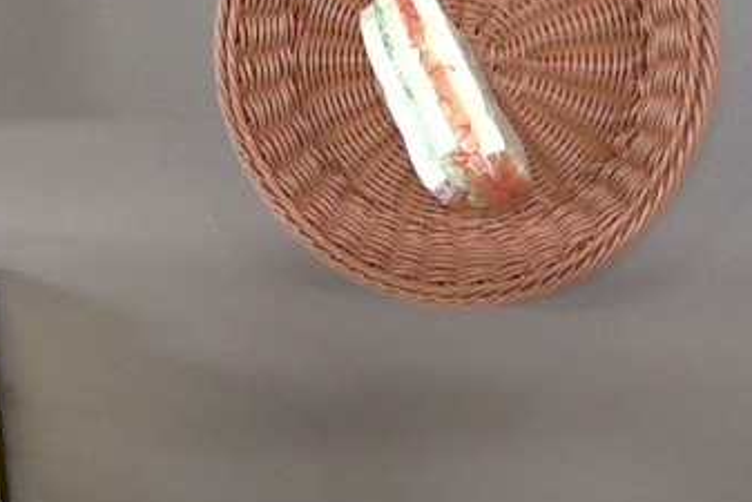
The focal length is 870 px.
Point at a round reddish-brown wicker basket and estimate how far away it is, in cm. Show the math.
Location: (614, 163)
Edges: (215, 45), (717, 45)
Apparent size = 717 - 215 = 502 px
Real size: about 29.3 cm
Distance from the camera = focal length * real size / apparent size = 870 * 29.3 / 502 = 50.8 cm
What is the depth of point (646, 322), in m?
0.591
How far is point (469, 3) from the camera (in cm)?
53.7
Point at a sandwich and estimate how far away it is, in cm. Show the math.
Location: (442, 92)
Edges: (394, 122), (479, 74)
Apparent size = sqrt((479 - 394)^2 + (122 - 74)^2) = 98 px
Real size: about 5.4 cm
Distance from the camera = focal length * real size / apparent size = 870 * 5.4 / 98 = 47.9 cm
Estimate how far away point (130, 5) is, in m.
0.567
